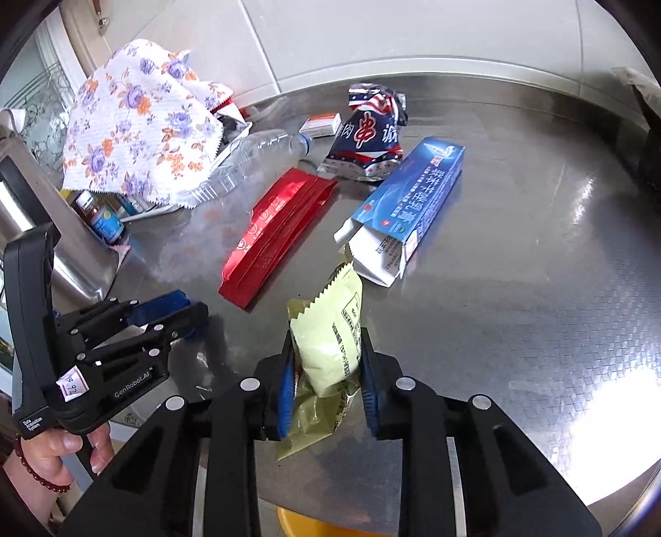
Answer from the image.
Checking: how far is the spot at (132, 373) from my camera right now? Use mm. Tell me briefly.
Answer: Relative to the camera, the spot at (132, 373) sits at a depth of 92 mm.
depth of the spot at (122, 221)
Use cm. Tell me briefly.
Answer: Measured from the camera, the spot at (122, 221) is 36.0 cm away.
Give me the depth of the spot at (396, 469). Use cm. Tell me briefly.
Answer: The spot at (396, 469) appears at a camera distance of 9.6 cm.
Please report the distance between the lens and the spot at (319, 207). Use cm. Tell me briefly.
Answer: The spot at (319, 207) is at a depth of 22.1 cm.
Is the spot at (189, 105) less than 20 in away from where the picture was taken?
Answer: Yes.
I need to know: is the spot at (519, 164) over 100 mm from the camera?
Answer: Yes.
